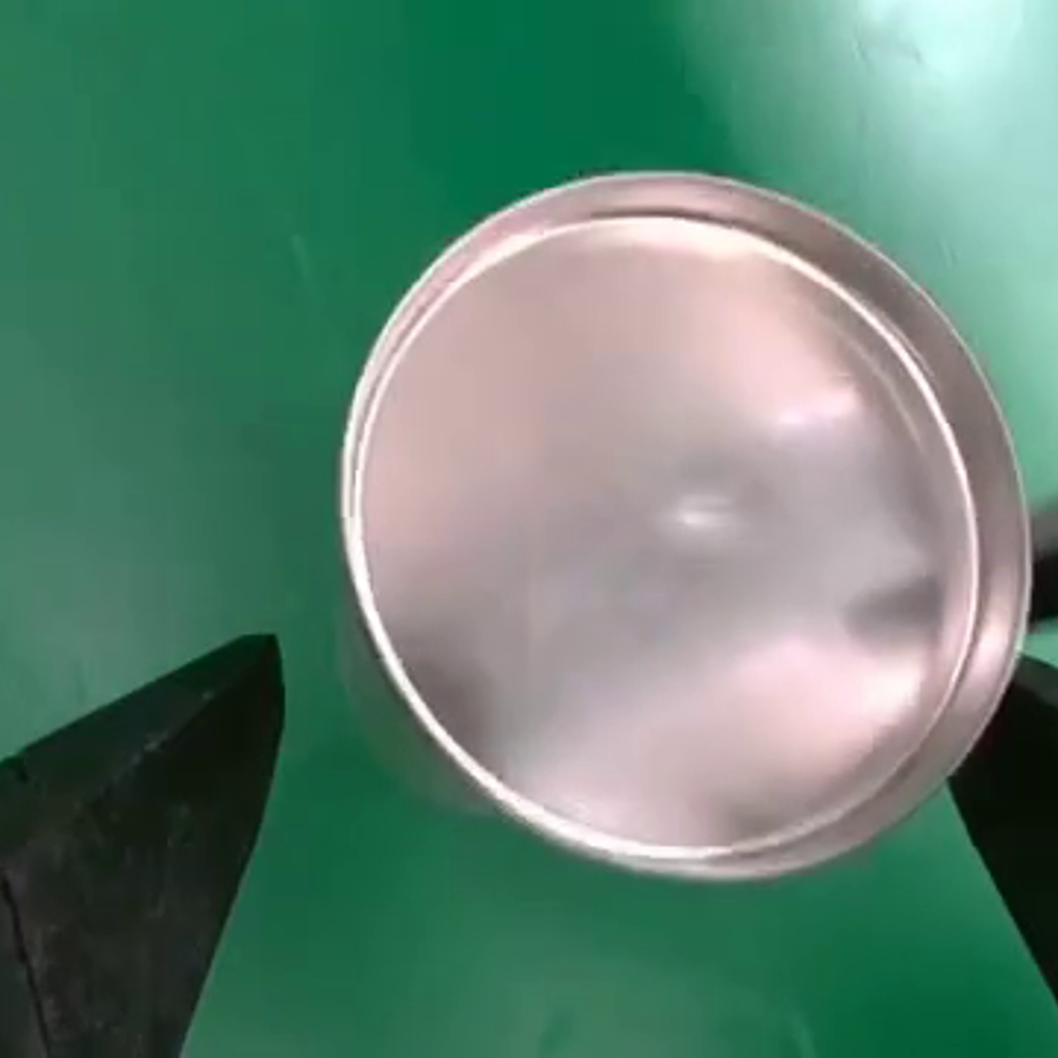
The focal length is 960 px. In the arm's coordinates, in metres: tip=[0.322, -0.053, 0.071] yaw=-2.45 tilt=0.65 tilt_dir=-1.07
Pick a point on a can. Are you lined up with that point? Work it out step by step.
Can: pixel (683, 648)
Where the gripper would land if lowered vertically: (626, 693)
Offset right in the picture ≈ 0.000 m
Offset up in the picture ≈ 0.001 m
Picture right, in the arm's axes = (cos(yaw), sin(yaw)) = (cos(-2.45), sin(-2.45)) = (-0.770, -0.638)
Picture up, in the arm's axes = (-sin(yaw), cos(yaw)) = (0.638, -0.770)
Move = offset right × picture right + offset up × picture up = 0.000 × (-0.770, -0.638) + 0.001 × (0.638, -0.770) = (0.001, -0.001) m
Goal = tip + move = (0.322, -0.053) + (0.001, -0.001) = (0.323, -0.054) m
Length of the move = √(0.001² + (-0.001)²) = 0.001 m
Lined up (within 0.02 m)? 0.001 < 0.02, so yes
